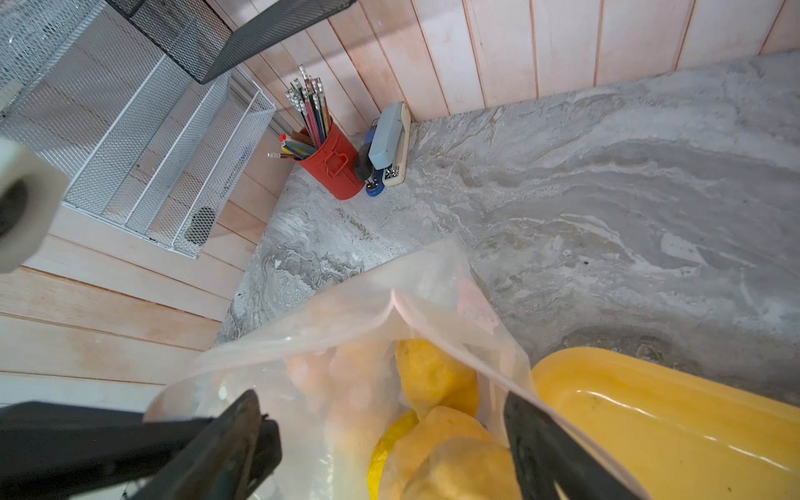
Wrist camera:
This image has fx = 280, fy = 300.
Query: How long is the stapler at (390, 141) physically (inches)? Use a full sentence.
Result: Measured end to end, the stapler at (390, 141) is approximately 5.6 inches.
Query: The red pencil cup at (329, 163) to the stapler at (390, 141), how far (inches)? Use a full sentence.
Result: The vector from the red pencil cup at (329, 163) to the stapler at (390, 141) has a length of 4.4 inches.
